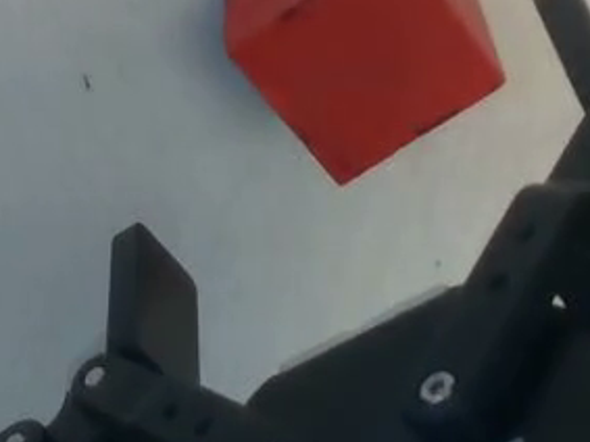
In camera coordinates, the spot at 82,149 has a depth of 377 mm.
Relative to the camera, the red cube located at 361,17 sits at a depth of 301 mm.
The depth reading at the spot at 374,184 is 389 mm.
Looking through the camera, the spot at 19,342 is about 418 mm away.
